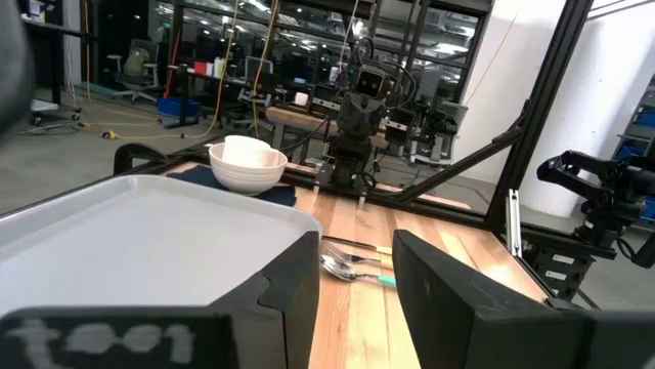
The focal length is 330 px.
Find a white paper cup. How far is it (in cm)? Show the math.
Pixel: (247, 152)
Edges: (225, 148), (269, 155)
Size in the image = √((269 - 225)² + (155 - 148)²) = 45 px
Physical size ≈ 9.0 cm
Depth = focal length × physical size / size in the image = 330 × 9.0 / 45 = 66.0 cm
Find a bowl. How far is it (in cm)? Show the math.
Pixel: (249, 180)
Edges: (211, 165), (281, 175)
Size in the image = √((281 - 211)² + (175 - 165)²) = 71 px
Physical size ≈ 12.8 cm
Depth = focal length × physical size / size in the image = 330 × 12.8 / 71 = 59.5 cm
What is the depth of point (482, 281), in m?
0.070
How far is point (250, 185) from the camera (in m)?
0.610
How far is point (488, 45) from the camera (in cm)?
423.9
